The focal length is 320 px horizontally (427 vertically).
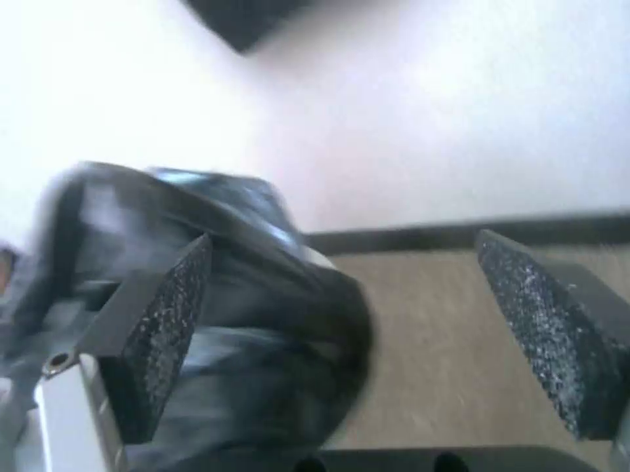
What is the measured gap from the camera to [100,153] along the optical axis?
761 mm

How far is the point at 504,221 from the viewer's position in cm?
52.4

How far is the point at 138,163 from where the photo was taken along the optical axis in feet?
2.427
